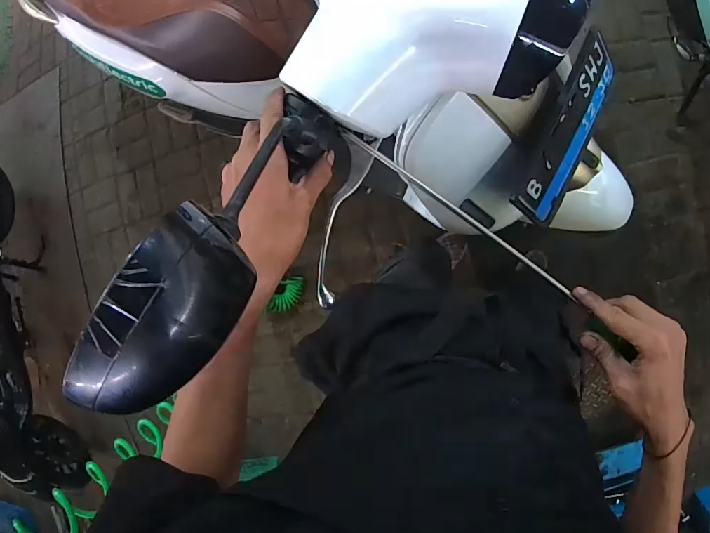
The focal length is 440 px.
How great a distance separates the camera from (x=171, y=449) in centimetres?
34.9

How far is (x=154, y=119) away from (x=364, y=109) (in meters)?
1.473

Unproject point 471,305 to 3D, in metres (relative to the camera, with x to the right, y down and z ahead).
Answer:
(0.116, 0.041, 0.426)

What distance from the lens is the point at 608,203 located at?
784mm

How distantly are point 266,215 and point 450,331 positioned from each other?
8.38 inches

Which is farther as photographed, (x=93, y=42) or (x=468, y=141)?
(x=93, y=42)

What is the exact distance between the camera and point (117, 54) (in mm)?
767

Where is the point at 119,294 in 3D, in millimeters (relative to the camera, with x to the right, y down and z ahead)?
(-99, 14, 164)

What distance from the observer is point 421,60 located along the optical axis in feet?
1.046

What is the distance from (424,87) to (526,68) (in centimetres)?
8.8

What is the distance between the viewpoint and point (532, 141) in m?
0.504

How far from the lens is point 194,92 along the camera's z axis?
33.80 inches

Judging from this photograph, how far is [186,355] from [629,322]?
13.39 inches

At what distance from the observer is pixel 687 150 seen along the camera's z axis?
3.644 ft

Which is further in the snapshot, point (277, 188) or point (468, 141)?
point (468, 141)

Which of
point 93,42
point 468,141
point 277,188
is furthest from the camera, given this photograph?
point 93,42

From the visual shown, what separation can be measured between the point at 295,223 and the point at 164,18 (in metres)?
0.637

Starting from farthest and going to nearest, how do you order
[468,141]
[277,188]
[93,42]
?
1. [93,42]
2. [468,141]
3. [277,188]

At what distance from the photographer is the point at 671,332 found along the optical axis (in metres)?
0.308

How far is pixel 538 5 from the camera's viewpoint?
0.851ft

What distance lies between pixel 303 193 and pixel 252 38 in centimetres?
50.7

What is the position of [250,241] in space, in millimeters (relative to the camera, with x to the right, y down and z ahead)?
(-81, -19, 332)
